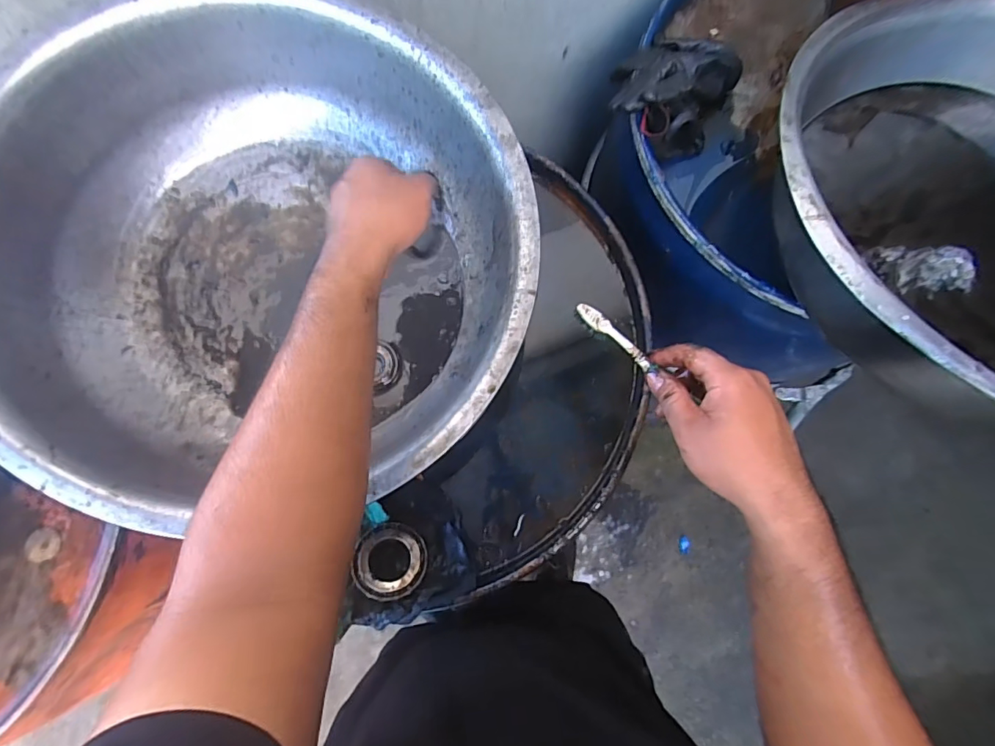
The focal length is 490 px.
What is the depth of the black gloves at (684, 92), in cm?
59.0
